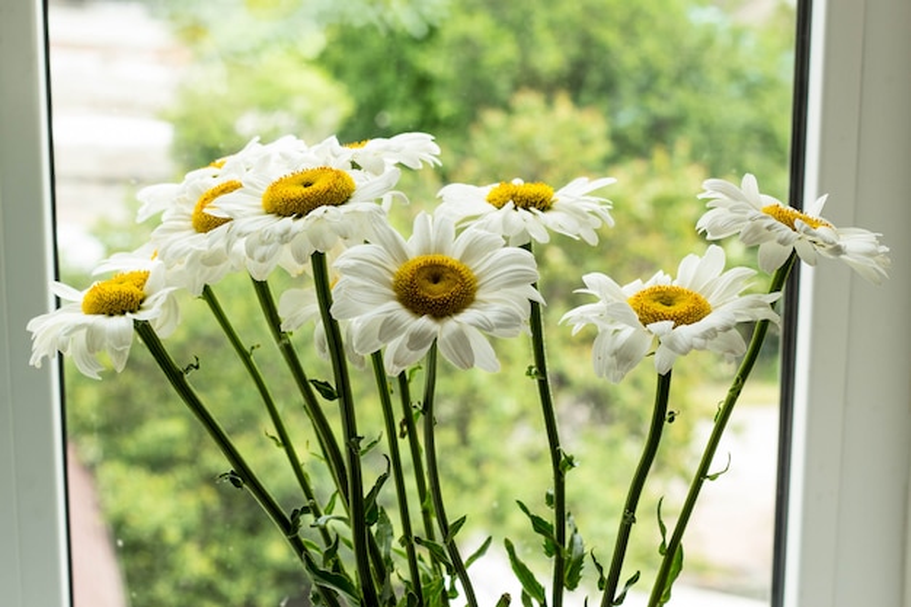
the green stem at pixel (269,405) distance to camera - 603 mm
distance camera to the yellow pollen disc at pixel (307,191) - 536 mm
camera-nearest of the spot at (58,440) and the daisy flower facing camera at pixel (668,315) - the daisy flower facing camera at pixel (668,315)
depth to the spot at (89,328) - 552 mm
